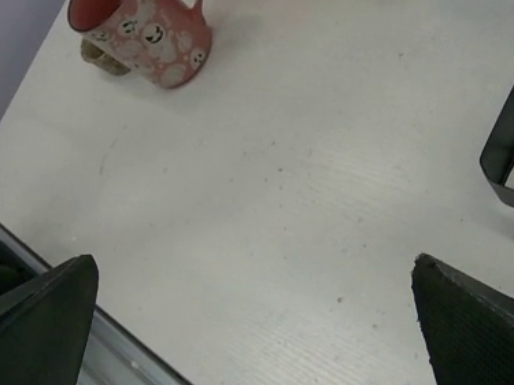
Query: If the image were mirrored left to right before planning, on which side, right or left, would the pink mug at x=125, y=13 appear?
Result: Right.
Query: After turning this image 90 degrees to the right, is the pink mug in the bottom or top half?
Result: Top.
